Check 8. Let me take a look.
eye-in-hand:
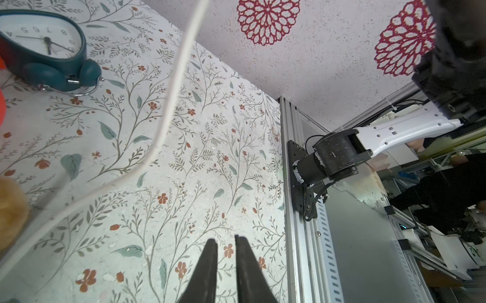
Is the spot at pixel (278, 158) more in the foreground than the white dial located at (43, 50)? no
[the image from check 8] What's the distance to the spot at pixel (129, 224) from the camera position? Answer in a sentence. The camera sees the spot at pixel (129, 224) at a depth of 8.0 inches.
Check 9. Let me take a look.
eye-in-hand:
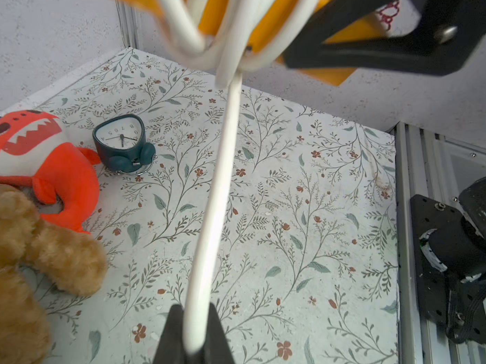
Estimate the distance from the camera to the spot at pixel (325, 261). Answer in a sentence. The depth of the spot at pixel (325, 261) is 14.3 inches.
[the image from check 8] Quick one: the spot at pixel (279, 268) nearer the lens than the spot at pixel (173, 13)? yes
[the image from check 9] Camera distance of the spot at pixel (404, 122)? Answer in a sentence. Seen from the camera, the spot at pixel (404, 122) lies at a depth of 24.1 inches.
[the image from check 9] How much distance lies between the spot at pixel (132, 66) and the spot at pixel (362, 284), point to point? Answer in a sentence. Measured in 3D, the distance from the spot at pixel (132, 66) to the spot at pixel (362, 284) is 25.9 inches.
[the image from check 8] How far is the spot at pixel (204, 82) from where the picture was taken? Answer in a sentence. The spot at pixel (204, 82) appears at a camera distance of 16.4 inches.
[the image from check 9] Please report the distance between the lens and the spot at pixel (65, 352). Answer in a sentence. The spot at pixel (65, 352) appears at a camera distance of 8.7 inches.
